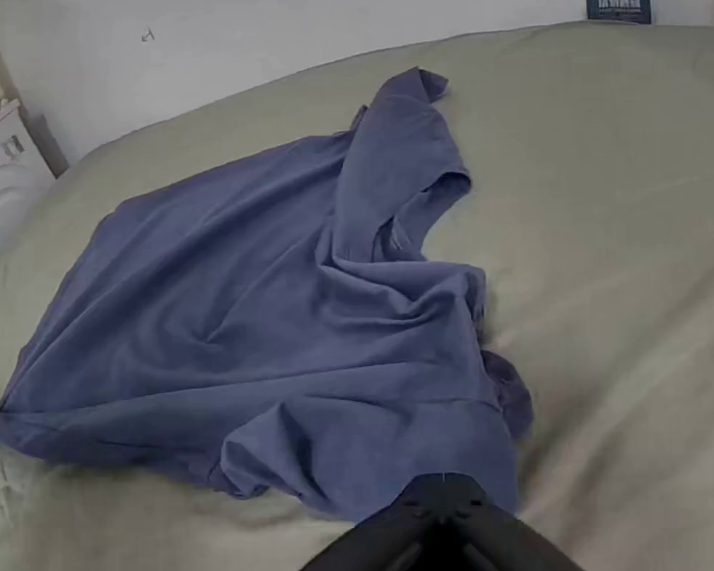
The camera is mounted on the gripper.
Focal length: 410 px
whats closer to the camera pixel 530,353 or pixel 180,340
Answer in a sentence.

Of pixel 530,353 and pixel 180,340, the shallower in depth is pixel 530,353.

Which of pixel 498,184 and pixel 413,132 is the camera farther from? Answer in a sentence.

Comparing pixel 498,184 with pixel 413,132, the object at greater depth is pixel 413,132.

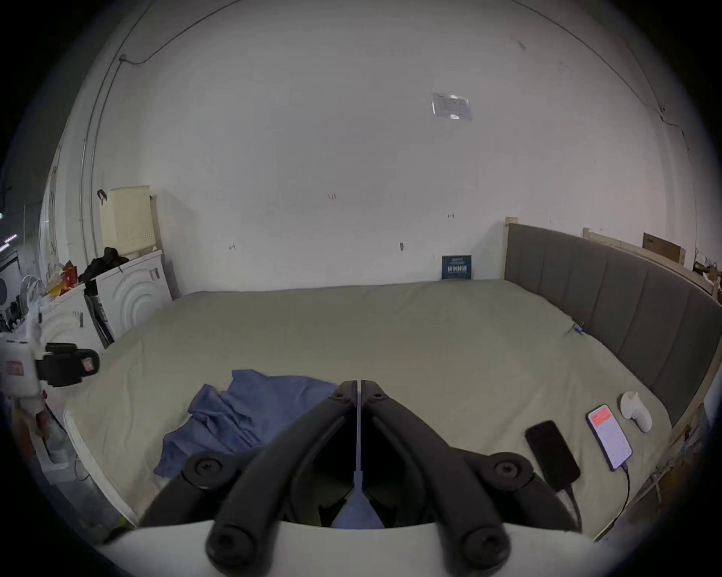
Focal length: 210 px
whats closer to the camera pixel 326,362 or pixel 186,283
Answer in a sentence.

Of pixel 326,362 and pixel 186,283, the shallower in depth is pixel 326,362.

Which of pixel 374,144 and pixel 467,374 is the camera farther from? Answer in a sentence.

Comparing pixel 374,144 with pixel 467,374, the object at greater depth is pixel 374,144.

